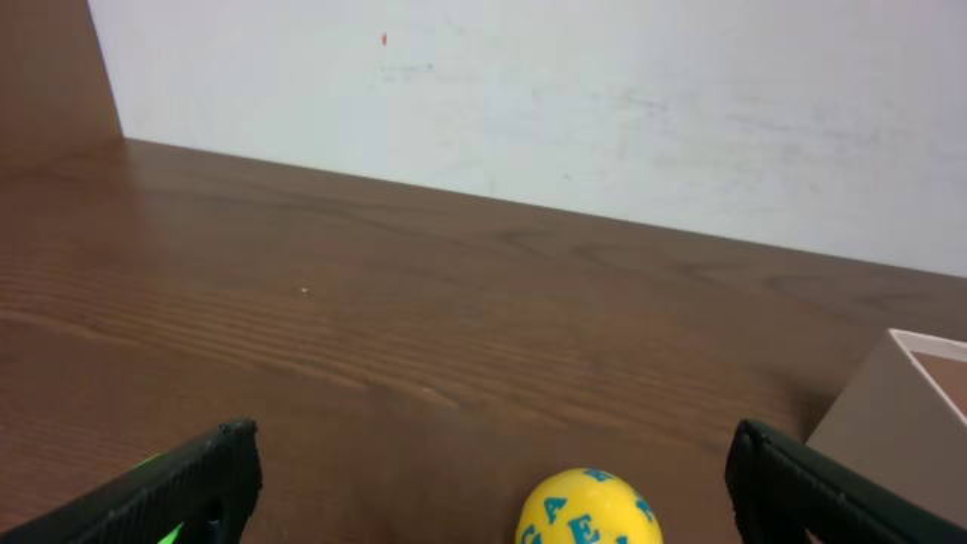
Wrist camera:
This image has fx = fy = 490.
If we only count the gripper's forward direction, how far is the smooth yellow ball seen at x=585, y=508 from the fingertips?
2.7 inches
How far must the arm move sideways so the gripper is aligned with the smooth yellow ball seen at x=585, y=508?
right: 1.6 inches
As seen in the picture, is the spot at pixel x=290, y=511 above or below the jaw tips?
below
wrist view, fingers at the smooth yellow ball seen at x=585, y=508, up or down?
down
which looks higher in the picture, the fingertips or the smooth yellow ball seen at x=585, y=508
the fingertips
